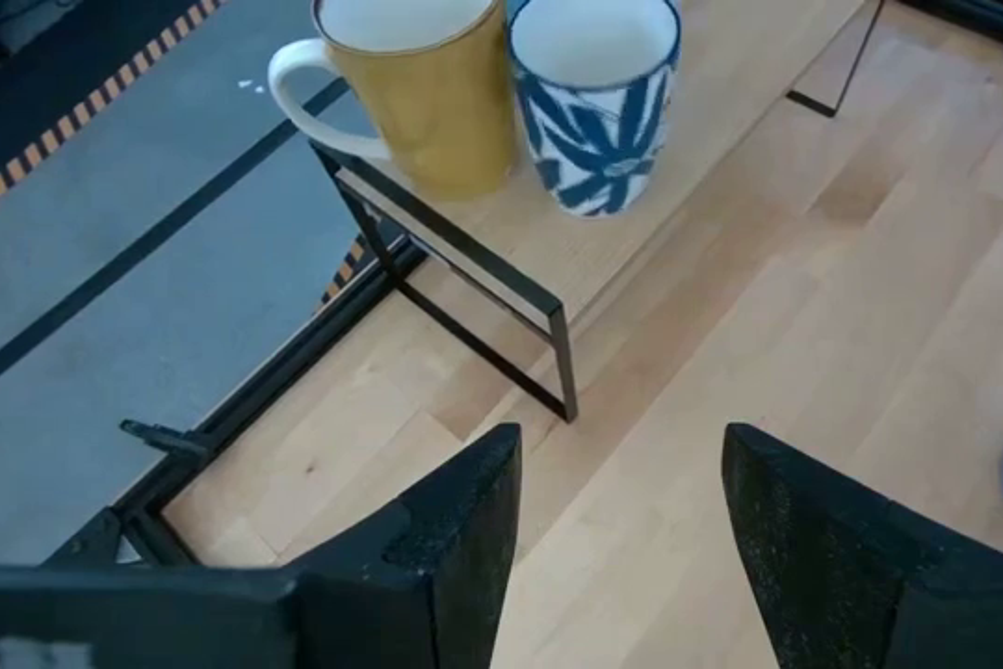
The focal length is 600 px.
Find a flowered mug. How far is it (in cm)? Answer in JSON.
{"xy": [593, 47], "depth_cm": 30.9}
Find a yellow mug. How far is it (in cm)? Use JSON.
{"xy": [416, 54], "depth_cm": 28.3}
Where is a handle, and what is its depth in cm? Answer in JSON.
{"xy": [305, 54], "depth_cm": 30.7}
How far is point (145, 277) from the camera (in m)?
1.552
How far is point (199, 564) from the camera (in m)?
0.441
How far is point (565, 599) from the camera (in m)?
0.417
